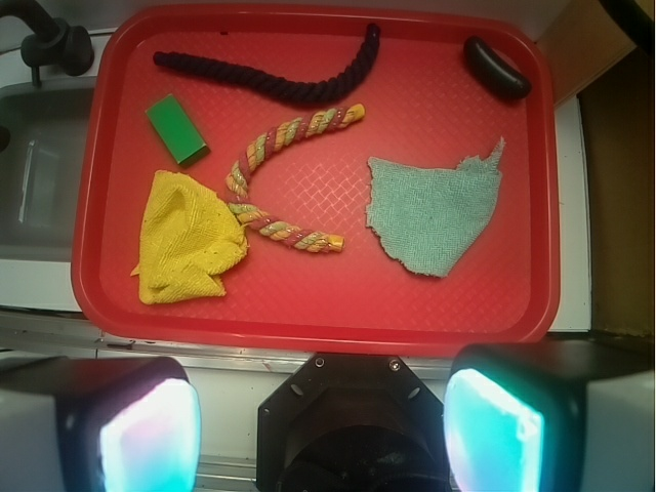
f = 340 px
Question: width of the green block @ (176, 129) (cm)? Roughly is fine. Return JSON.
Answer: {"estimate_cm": 3}

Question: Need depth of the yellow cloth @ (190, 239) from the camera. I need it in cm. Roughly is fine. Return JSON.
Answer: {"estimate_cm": 27}

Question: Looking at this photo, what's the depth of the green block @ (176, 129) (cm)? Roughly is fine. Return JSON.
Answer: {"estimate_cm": 29}

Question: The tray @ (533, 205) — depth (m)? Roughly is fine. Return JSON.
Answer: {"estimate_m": 0.28}

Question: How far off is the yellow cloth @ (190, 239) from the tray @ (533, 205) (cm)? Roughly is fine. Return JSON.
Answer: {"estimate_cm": 29}

